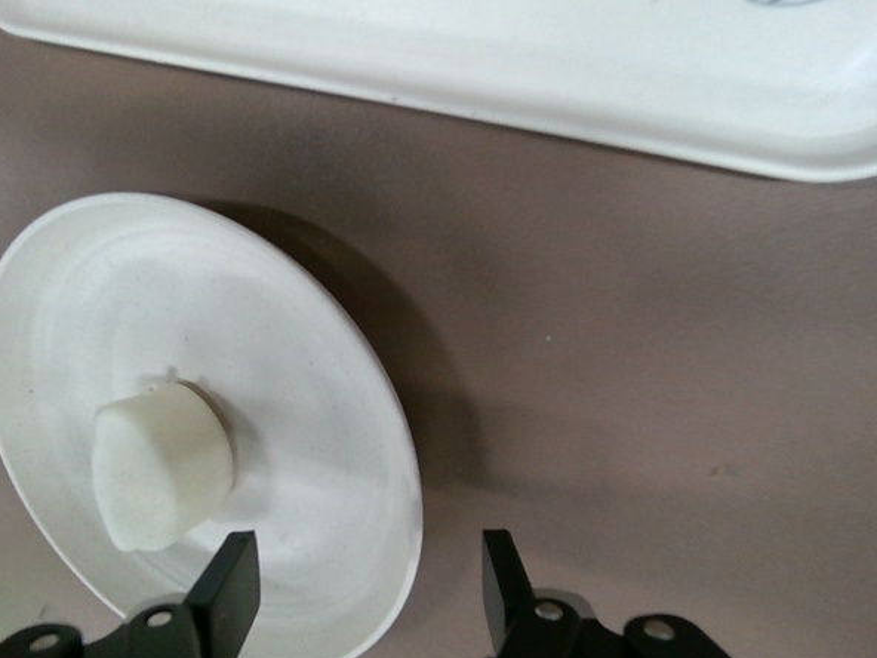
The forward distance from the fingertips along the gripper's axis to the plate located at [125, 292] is 0.073 m.
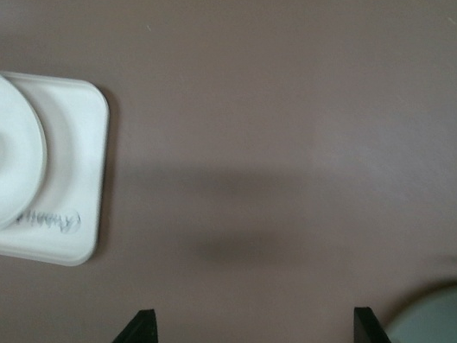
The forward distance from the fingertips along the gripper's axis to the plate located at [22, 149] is 0.265 m.
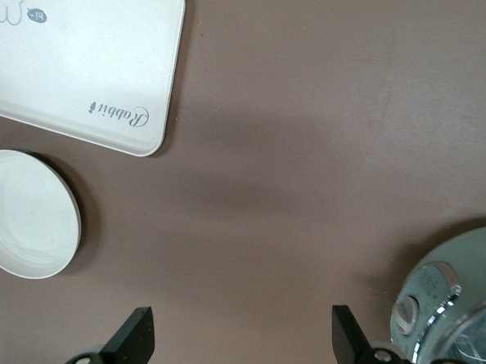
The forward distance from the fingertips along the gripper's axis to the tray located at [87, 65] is 0.275 m.
